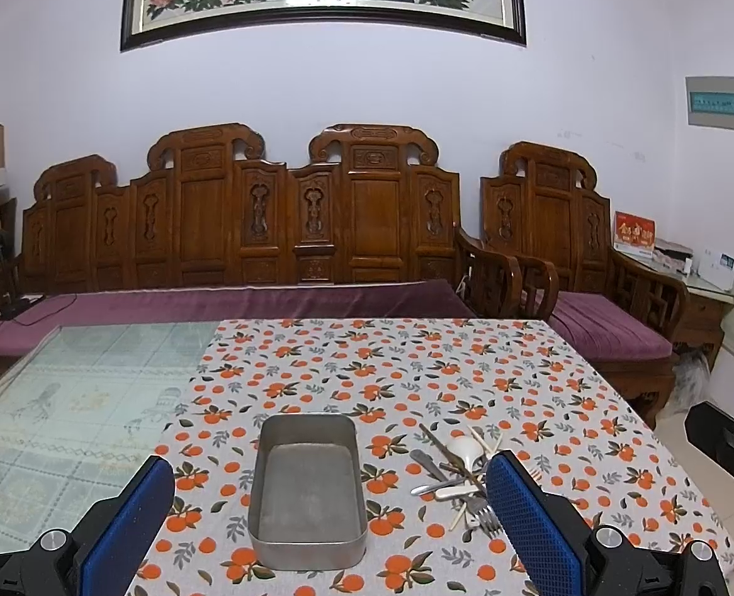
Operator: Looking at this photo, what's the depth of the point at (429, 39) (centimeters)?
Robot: About 139.1 cm from the camera.
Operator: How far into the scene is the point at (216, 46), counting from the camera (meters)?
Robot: 1.322 m from the camera.
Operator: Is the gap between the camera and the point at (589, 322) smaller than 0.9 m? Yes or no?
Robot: No
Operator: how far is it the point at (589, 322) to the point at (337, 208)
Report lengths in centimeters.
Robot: Straight line: 105.0 cm.
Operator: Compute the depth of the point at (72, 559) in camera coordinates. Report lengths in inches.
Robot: 1.9 in from the camera.
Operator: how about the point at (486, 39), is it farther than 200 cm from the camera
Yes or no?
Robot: No
